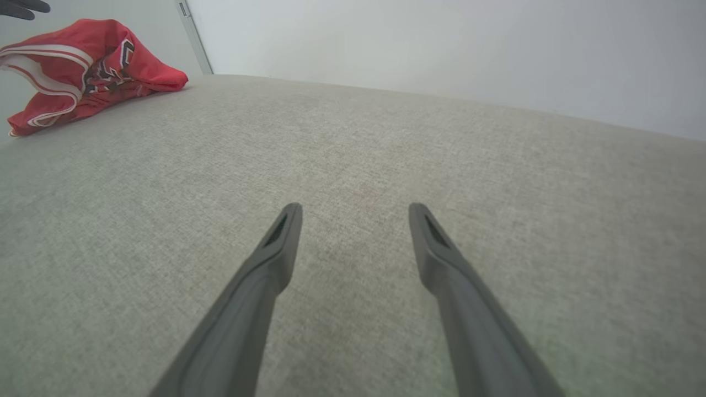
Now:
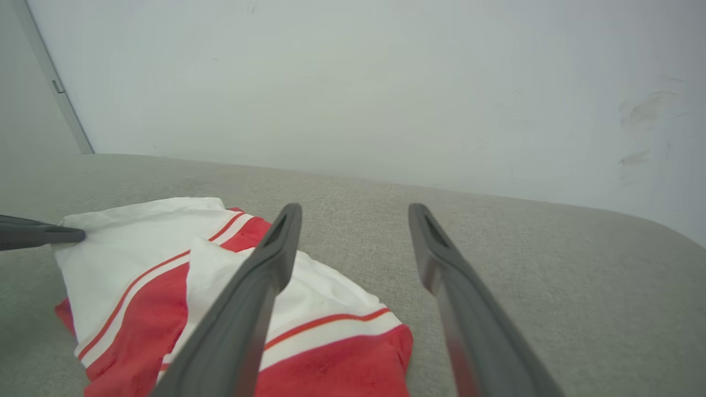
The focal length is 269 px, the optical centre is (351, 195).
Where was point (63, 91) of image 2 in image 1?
[189, 15]
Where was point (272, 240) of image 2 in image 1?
on the gripper
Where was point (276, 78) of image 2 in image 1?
out of view
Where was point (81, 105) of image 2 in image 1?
[205, 29]
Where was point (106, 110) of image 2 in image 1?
[226, 33]
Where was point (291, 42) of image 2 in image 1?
out of view
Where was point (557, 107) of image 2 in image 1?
out of view
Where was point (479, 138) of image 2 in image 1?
out of view
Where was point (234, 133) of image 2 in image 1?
[353, 54]
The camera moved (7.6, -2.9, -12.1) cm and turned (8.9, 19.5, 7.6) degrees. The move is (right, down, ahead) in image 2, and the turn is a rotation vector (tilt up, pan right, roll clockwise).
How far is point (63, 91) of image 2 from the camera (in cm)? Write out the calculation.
Match in image 1: (189, 15)
Lens distortion: too large to triangulate
Estimated depth ≈ 72.5 cm
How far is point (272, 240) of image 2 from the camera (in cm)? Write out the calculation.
Match in image 1: it moves with the camera, so can't triangulate
Estimated depth ≈ 9.1 cm
